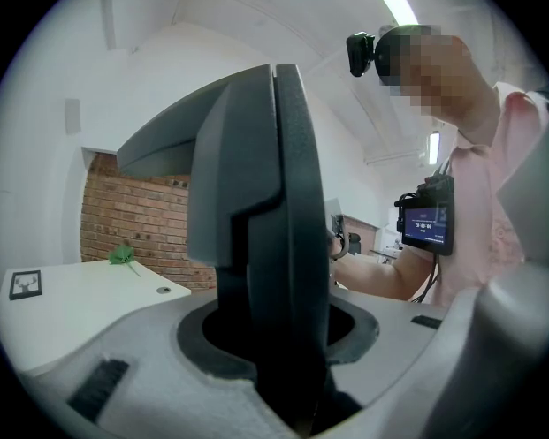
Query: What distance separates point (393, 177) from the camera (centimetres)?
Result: About 309.5 cm from the camera.
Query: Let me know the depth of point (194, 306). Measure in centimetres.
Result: Roughly 6.2 cm from the viewpoint.
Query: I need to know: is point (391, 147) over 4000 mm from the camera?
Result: No.
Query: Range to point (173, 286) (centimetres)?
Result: About 52.4 cm.
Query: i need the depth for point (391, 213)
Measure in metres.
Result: I'd say 3.306 m.
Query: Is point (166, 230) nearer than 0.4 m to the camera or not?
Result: No.
